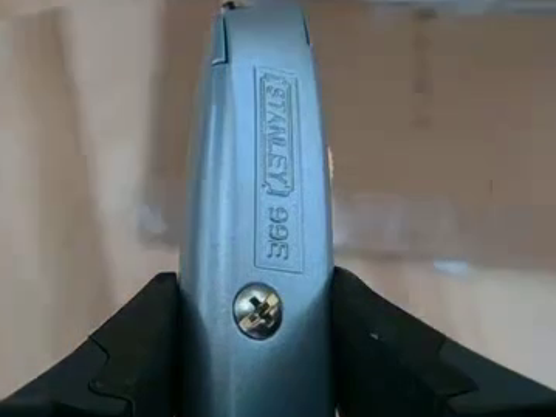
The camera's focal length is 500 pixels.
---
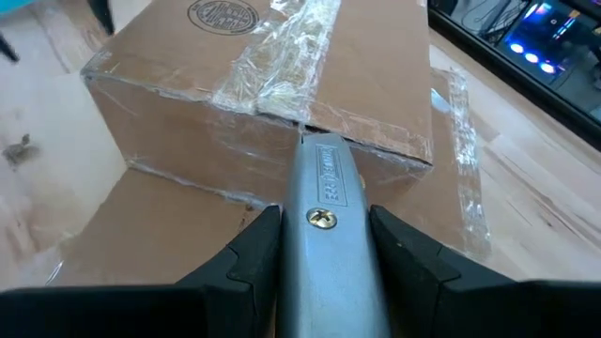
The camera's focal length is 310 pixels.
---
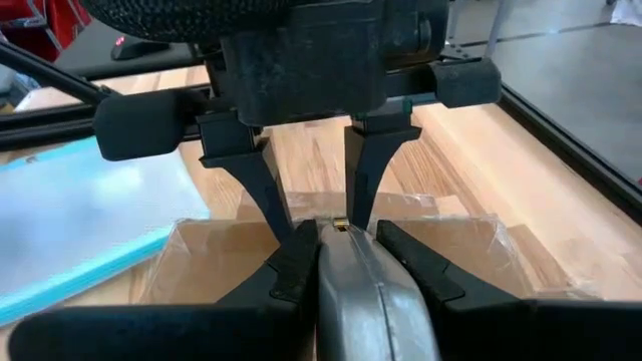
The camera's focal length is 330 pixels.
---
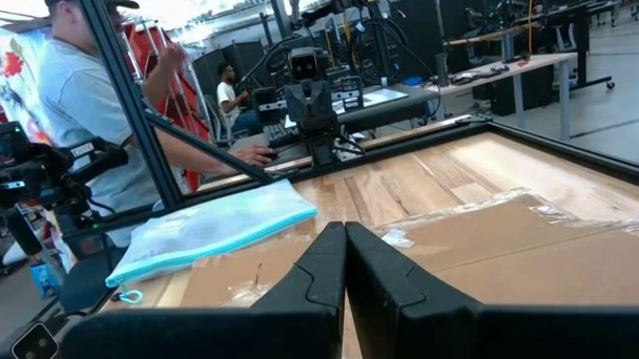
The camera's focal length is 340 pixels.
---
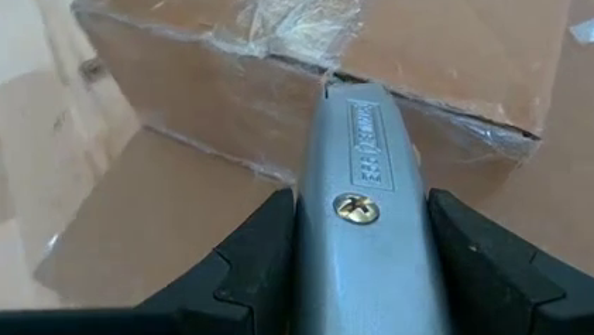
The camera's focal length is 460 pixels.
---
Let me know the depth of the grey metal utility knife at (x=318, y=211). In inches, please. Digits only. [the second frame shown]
3.5
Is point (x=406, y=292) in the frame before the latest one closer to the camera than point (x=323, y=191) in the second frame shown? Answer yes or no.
yes
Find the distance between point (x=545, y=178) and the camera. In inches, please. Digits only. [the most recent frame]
10.5
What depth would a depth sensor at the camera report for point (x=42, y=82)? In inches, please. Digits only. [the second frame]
11.0
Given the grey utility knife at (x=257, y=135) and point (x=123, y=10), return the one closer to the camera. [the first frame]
grey utility knife at (x=257, y=135)
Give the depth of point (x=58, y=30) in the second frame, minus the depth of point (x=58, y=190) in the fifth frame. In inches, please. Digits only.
1.8
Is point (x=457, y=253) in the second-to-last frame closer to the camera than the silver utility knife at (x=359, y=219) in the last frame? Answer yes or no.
no
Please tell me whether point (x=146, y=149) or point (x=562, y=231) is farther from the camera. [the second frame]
point (x=562, y=231)
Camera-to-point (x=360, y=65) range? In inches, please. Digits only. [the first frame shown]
8.3
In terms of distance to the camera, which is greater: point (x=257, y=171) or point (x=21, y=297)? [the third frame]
point (x=21, y=297)
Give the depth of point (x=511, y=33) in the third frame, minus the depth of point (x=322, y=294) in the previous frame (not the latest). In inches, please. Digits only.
94.6
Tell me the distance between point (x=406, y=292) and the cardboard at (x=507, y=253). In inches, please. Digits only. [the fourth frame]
13.8
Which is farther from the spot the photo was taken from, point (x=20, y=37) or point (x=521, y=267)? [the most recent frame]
point (x=20, y=37)
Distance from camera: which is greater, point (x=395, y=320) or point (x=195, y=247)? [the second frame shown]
point (x=195, y=247)
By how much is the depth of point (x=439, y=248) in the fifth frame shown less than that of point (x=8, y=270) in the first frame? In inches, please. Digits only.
3.4
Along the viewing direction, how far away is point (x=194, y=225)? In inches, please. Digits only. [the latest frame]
10.3
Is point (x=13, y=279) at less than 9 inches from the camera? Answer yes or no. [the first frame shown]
yes
